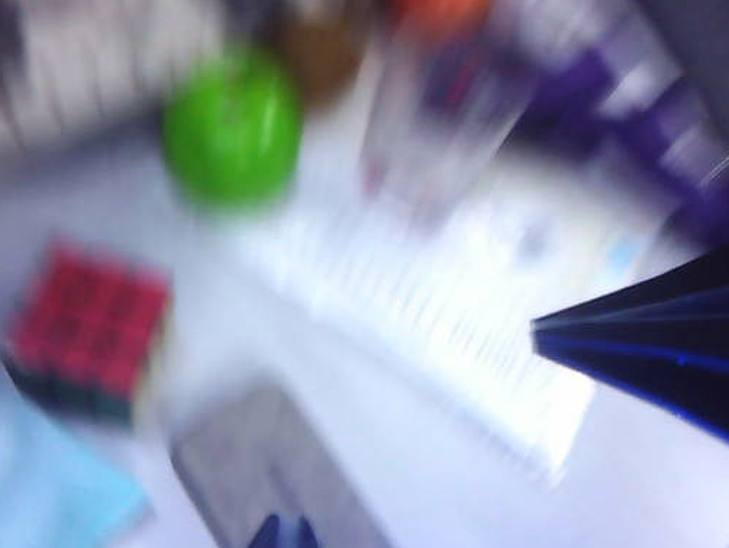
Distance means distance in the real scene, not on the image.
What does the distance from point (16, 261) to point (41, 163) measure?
2.34 inches

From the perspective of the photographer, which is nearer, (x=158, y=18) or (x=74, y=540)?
(x=74, y=540)

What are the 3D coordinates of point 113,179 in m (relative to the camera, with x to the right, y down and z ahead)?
(-0.151, -0.057, 0.394)

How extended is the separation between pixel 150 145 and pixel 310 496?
9.16 inches

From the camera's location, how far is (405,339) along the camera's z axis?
0.397 metres

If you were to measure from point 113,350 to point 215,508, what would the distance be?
0.099 meters

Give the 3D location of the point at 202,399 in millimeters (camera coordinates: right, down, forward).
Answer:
(-88, 68, 356)

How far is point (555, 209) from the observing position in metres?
0.469

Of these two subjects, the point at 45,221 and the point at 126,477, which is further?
the point at 45,221

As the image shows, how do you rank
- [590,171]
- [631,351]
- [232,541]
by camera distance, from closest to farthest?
1. [631,351]
2. [232,541]
3. [590,171]

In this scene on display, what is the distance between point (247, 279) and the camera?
391 mm

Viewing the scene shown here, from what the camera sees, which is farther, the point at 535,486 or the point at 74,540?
the point at 535,486

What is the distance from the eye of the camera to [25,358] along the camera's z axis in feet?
0.937

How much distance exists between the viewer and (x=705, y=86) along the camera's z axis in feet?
1.574

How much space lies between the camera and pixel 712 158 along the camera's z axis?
0.473 metres

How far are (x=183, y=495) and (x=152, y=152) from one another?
20.5 cm

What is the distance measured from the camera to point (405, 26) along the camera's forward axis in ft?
1.532

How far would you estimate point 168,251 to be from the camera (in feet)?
1.264

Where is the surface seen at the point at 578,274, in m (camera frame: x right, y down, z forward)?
(0.145, 0.000, 0.450)

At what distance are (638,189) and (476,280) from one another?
0.149 meters

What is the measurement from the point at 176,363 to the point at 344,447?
0.340 ft

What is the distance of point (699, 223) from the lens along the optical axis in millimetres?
472

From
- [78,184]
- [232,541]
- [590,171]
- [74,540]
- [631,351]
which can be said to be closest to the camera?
[631,351]
